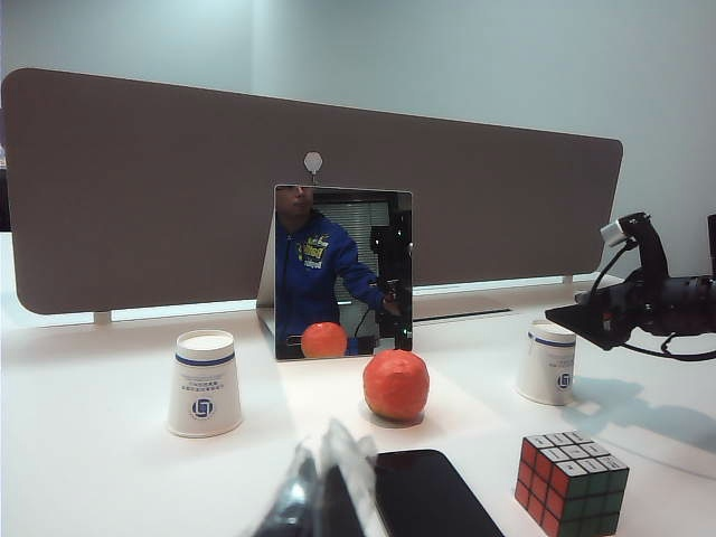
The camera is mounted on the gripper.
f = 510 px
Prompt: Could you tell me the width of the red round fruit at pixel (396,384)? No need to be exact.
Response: Approx. 7 cm.

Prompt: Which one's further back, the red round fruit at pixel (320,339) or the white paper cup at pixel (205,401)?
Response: The red round fruit.

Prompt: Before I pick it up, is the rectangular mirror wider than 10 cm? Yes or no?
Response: Yes.

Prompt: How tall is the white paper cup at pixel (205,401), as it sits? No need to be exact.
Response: Approx. 9 cm.

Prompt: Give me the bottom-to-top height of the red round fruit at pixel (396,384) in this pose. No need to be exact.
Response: Approx. 7 cm.

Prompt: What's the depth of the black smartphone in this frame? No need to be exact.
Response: Approx. 41 cm.

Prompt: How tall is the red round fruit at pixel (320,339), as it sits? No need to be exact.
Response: Approx. 4 cm.

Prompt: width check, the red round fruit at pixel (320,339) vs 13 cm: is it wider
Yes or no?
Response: No.

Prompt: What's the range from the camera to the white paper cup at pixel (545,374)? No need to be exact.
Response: Approx. 60 cm.

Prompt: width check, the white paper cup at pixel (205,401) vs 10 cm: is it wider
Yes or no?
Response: No.

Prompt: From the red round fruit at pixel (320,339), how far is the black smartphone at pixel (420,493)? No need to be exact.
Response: Approx. 30 cm.

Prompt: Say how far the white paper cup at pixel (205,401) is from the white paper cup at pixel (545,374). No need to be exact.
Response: Approx. 38 cm.

